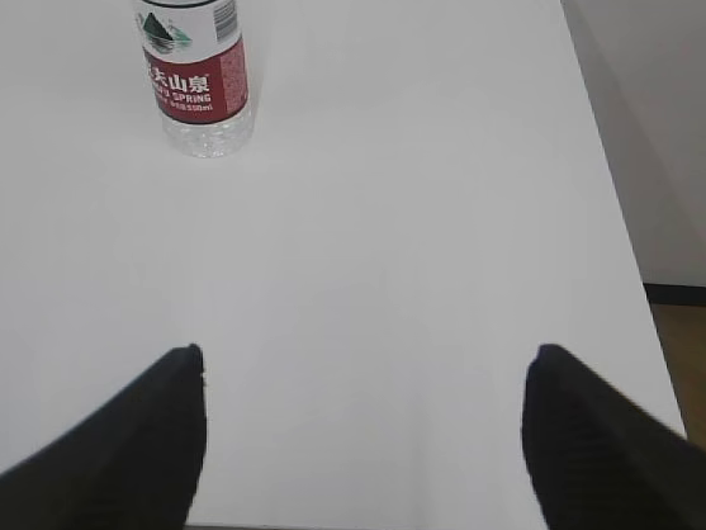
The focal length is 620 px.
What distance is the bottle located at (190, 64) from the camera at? 38.4 centimetres
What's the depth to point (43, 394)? 34.4 centimetres
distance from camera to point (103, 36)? 52.0 centimetres
